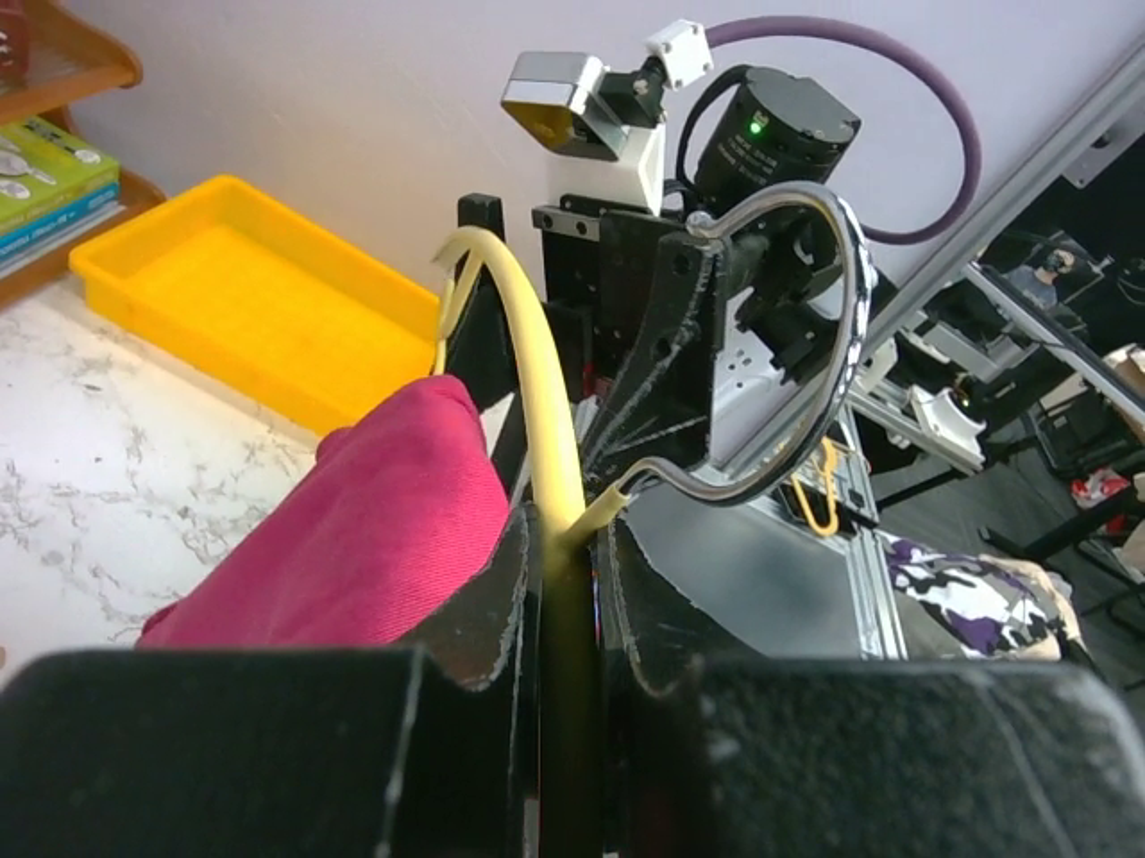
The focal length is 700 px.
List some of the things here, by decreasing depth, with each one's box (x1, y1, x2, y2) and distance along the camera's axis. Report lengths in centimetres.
1. patterned cloth: [878, 533, 1077, 658]; 112.2 cm
2. yellow plastic tray: [70, 175, 438, 434]; 78.8 cm
3. wooden shelf: [0, 0, 165, 309]; 68.9 cm
4. green box: [0, 118, 120, 234]; 67.5 cm

